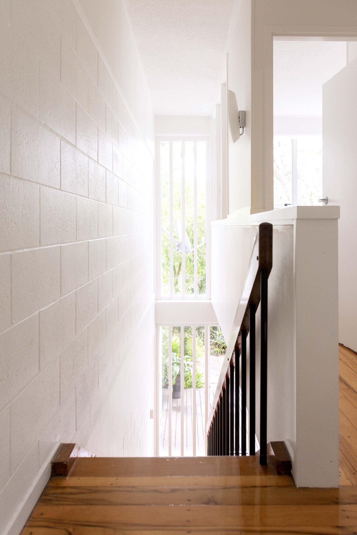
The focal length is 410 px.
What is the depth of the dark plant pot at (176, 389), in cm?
625.0
